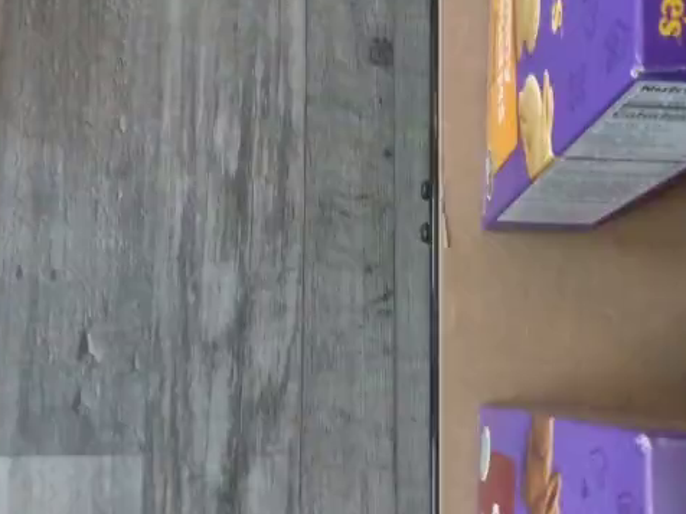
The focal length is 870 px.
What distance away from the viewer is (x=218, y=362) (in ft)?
1.44

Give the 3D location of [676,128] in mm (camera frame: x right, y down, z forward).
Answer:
(87, -33, 223)

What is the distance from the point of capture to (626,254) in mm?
379

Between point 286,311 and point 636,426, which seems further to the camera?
point 286,311

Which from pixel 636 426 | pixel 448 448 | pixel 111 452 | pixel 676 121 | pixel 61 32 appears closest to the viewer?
pixel 636 426

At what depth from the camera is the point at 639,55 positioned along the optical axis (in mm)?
187

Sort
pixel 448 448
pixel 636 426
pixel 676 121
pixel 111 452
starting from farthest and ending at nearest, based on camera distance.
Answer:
pixel 111 452 → pixel 448 448 → pixel 676 121 → pixel 636 426

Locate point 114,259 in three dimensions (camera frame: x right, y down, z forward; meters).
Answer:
(-0.115, 0.001, 0.447)

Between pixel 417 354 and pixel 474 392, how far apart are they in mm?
72

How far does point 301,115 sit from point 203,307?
0.11 m

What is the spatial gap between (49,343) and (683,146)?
0.32 meters

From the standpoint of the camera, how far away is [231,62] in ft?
1.52

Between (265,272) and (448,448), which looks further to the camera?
(265,272)

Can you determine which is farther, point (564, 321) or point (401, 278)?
point (401, 278)

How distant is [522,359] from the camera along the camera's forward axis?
37.4 cm

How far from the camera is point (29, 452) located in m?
0.43

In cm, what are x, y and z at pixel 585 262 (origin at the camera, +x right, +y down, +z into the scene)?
(10.7, 0.3, 37.8)

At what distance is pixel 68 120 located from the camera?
0.46 m

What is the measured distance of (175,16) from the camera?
1.529 feet

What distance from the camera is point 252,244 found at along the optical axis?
44.9 cm

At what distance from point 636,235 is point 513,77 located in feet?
0.37

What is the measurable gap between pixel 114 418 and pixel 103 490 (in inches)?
1.35

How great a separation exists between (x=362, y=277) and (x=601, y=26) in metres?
0.25
